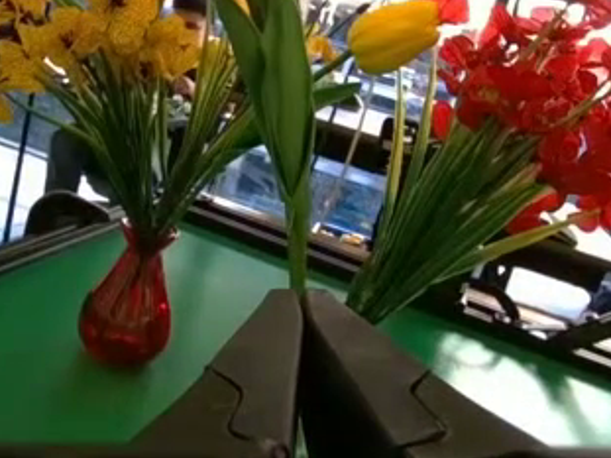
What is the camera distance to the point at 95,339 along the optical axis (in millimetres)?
440

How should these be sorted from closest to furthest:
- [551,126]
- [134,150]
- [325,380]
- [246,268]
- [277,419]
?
[277,419]
[325,380]
[551,126]
[134,150]
[246,268]

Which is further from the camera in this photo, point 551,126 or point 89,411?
point 89,411

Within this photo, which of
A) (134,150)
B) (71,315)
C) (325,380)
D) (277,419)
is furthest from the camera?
(71,315)

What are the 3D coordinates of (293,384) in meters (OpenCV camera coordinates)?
(-0.002, 0.018, 0.073)

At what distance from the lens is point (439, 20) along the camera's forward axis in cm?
32.5

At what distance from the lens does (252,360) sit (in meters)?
0.076

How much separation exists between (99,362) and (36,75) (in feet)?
0.749

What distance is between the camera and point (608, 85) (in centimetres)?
28.0

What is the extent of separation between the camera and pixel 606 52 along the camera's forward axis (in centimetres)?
27.8

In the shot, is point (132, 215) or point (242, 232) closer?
point (132, 215)

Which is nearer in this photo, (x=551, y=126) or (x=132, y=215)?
(x=551, y=126)

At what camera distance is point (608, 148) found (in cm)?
27.9

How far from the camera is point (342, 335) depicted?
0.280ft

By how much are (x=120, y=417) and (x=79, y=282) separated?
189mm

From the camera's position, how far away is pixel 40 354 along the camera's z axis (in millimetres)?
429

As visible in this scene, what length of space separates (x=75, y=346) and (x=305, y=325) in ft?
1.326

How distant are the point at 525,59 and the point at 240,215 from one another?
1.986 feet

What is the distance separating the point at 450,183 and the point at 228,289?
0.384 metres

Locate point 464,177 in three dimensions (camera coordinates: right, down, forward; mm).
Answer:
(70, -23, 292)

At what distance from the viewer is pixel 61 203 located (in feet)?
2.074

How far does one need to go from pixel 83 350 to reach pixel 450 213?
0.289 m

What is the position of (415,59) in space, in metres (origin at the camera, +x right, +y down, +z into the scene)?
(0.056, -0.088, 0.336)
